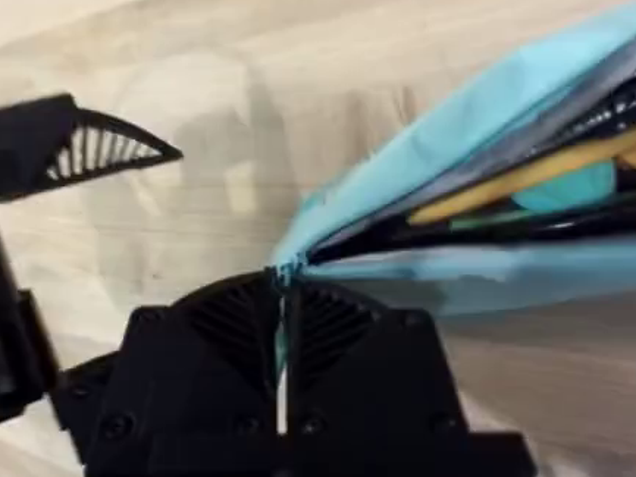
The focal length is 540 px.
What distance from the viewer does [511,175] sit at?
0.219 metres

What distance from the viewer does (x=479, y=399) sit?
11.71 inches

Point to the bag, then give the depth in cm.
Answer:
(506, 172), 21.9 cm

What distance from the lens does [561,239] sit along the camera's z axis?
224mm

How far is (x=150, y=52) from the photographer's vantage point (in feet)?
1.309

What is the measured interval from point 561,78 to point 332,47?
0.148 metres

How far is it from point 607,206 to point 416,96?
118 mm

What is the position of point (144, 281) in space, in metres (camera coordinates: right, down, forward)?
(-0.140, 0.034, 0.425)

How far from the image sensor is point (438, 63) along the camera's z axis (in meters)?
0.291

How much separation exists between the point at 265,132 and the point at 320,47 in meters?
0.064

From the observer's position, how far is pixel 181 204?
397 mm

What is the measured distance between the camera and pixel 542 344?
278mm

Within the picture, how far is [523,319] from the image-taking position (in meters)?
0.282

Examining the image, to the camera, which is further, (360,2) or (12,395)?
(360,2)

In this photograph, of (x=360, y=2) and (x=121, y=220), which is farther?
(x=121, y=220)

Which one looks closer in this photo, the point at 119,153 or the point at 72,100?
the point at 72,100

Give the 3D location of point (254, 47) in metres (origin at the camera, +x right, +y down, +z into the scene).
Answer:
(-0.042, -0.126, 0.350)

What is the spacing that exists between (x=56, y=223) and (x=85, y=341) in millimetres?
112
